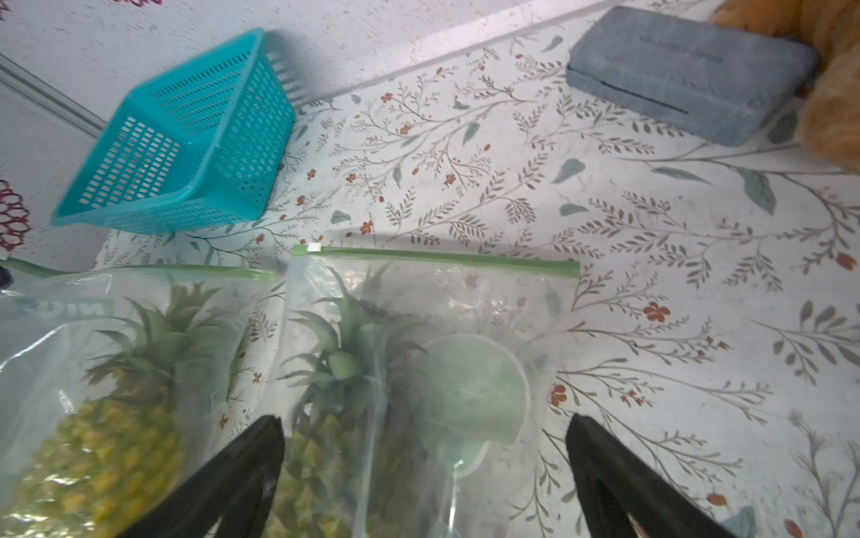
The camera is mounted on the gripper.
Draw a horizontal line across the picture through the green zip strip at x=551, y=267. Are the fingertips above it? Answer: Nope.
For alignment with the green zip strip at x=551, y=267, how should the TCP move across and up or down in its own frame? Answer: Move the gripper 97 millimetres to the right and 21 millimetres down.
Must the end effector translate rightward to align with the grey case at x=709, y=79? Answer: Yep.
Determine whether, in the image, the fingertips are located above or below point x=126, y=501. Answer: In the image, the fingertips are above point x=126, y=501.
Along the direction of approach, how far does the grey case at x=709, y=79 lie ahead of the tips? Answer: Something like 203 millimetres.
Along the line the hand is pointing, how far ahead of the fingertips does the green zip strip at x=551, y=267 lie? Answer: 150 millimetres more.
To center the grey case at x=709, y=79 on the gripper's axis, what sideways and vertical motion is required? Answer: The in-plane displacement from the gripper axis to the grey case at x=709, y=79 amounts to 214 millimetres to the right and 103 millimetres up.
